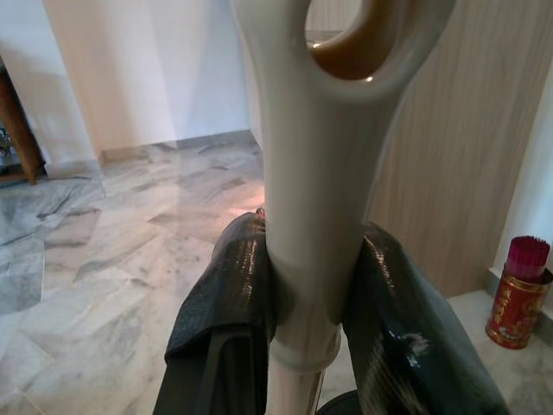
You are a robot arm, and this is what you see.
<question>Please verify whether the lens is less than 1300 mm from the point at [435, 226].</question>
<answer>yes</answer>
<question>The point at [525, 368] is further than the point at [268, 257] by how much? (in mm) Leave out the unit.</question>
<answer>793</answer>
<question>How much distance lies between the point at [87, 335] and the point at [64, 339], point to point? (in mm) Leave out the unit.</question>
<answer>66</answer>
<question>depth from camera for the point at [32, 386]
(in mm) Leave out the unit.</question>
<answer>915</answer>
<question>Can you tell how far the point at [64, 339] is from the camera? (in mm) Leave out the unit.</question>
<answer>1047</answer>
<question>Estimate the distance between the camera and the point at [473, 33]. (in mm) Leave out the unit.</question>
<answer>745</answer>
<question>distance camera the point at [87, 335]
(in mm) Leave out the unit.</question>
<answer>1055</answer>
<question>Give the 3D distance separating the point at [32, 386] and the point at [268, 257]. (in mm) Leave out the unit.</question>
<answer>1148</answer>
